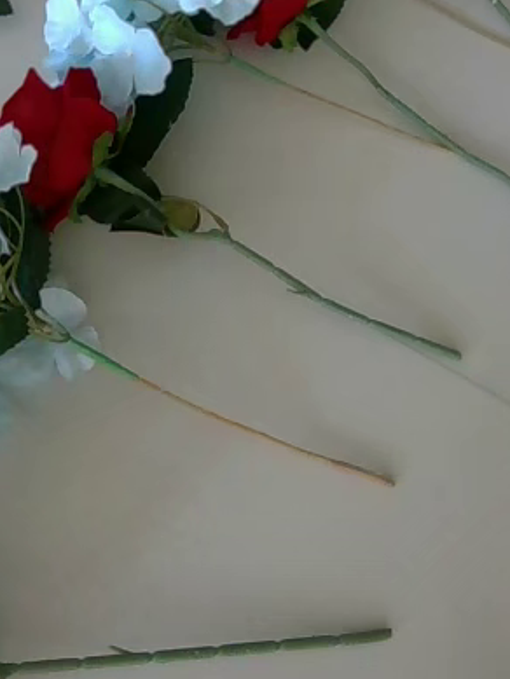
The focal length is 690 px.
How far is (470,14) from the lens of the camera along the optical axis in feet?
1.698

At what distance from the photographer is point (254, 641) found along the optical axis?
0.368m

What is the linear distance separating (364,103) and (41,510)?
340 mm

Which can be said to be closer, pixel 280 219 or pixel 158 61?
pixel 158 61

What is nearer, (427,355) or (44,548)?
(44,548)

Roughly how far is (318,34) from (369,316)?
21.0cm

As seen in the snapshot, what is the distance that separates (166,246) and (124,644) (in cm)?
22.3

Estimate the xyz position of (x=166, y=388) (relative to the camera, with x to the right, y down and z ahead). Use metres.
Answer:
(-0.051, 0.028, 0.399)

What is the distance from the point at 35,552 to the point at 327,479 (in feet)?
0.532

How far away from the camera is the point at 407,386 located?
1.382 feet

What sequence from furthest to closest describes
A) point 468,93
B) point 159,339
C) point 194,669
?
point 468,93 → point 159,339 → point 194,669

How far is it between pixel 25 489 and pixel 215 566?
0.110m

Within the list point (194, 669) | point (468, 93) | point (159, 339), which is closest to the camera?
point (194, 669)

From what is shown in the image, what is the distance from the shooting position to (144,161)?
1.362 feet

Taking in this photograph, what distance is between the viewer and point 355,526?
1.288 ft

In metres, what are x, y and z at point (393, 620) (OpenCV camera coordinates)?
(0.074, 0.150, 0.381)

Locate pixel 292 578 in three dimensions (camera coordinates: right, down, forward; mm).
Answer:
(20, 128, 380)

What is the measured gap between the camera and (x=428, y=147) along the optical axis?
1.556 ft

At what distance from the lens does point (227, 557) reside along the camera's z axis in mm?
378

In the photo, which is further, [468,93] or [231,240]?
[468,93]

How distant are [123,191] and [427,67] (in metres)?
0.255

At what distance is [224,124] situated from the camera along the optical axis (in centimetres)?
45.6

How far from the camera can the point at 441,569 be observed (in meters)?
0.393
